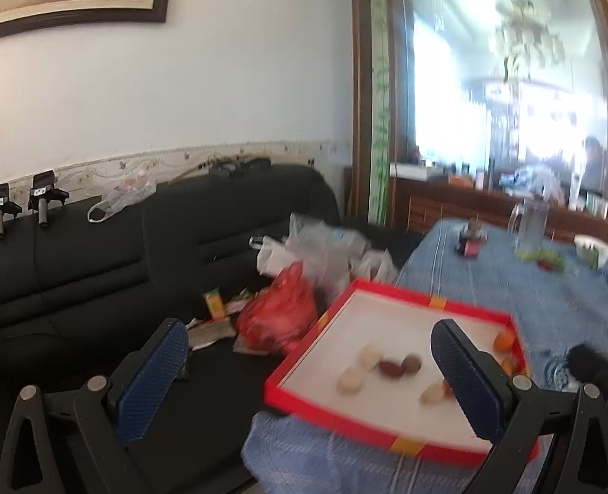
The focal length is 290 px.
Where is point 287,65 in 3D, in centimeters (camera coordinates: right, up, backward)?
(-9.7, 99.1, -138.3)

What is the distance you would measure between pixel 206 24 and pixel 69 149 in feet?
2.640

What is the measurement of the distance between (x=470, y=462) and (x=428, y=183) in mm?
1367

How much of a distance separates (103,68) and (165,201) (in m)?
0.619

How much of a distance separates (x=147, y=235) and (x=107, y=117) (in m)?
0.516

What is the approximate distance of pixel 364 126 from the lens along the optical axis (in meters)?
1.598

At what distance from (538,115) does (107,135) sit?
190.1 centimetres

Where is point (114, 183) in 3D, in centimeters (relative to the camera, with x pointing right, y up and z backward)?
(-72.0, 23.3, -92.2)

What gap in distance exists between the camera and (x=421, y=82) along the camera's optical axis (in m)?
1.403

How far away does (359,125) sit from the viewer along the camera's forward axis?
5.151 ft

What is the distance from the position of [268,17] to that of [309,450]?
1.710 metres

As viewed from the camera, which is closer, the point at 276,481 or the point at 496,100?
the point at 276,481

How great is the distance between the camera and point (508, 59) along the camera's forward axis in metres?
0.956

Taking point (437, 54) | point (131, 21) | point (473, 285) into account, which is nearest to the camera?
point (473, 285)

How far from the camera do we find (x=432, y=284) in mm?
505

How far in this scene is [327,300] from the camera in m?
0.923

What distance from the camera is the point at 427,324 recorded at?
37.9cm

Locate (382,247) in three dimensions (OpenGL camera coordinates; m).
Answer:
(0.353, -0.003, -1.291)

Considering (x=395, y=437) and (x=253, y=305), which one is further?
(x=253, y=305)

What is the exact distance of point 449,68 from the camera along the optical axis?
123.8cm

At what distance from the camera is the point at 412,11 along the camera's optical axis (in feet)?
4.006

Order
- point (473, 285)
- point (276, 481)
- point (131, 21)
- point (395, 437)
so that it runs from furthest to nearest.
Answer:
point (131, 21) → point (473, 285) → point (276, 481) → point (395, 437)

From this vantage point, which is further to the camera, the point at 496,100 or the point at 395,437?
the point at 496,100
